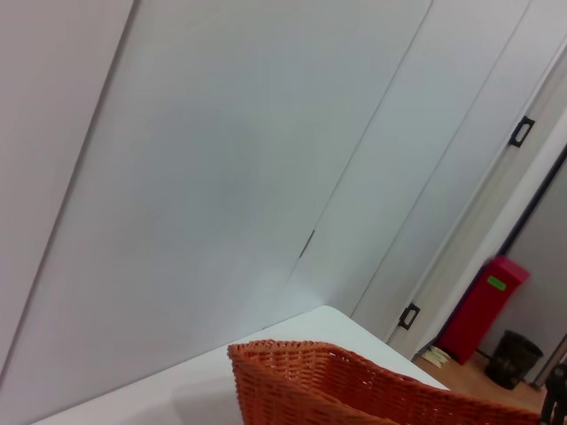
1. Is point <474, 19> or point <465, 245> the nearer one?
Point <474, 19>.
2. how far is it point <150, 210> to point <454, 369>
~266.5 centimetres.
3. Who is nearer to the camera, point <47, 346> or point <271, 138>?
Point <47, 346>.
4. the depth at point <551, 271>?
~282.9 centimetres.
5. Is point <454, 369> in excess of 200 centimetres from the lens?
Yes.
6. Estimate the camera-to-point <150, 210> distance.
~40.1 centimetres.
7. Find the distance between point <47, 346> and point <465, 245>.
~207.3 centimetres.
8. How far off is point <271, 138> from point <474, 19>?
~40.6 centimetres.
